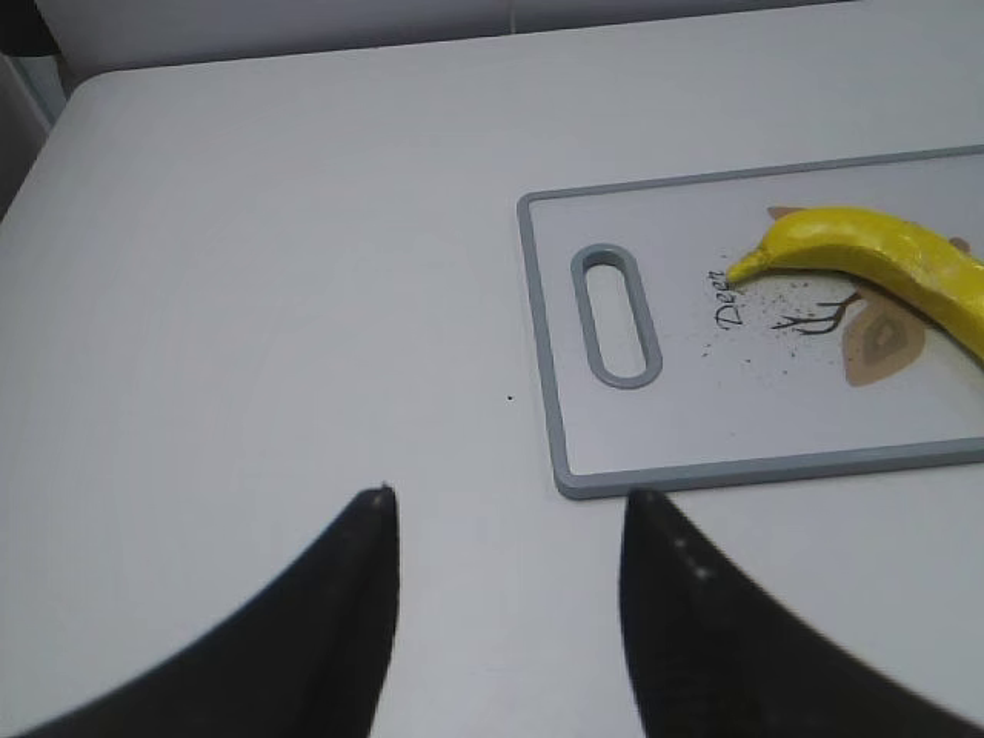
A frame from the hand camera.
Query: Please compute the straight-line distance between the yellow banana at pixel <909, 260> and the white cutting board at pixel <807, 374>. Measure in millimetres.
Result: 80
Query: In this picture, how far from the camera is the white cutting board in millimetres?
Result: 383
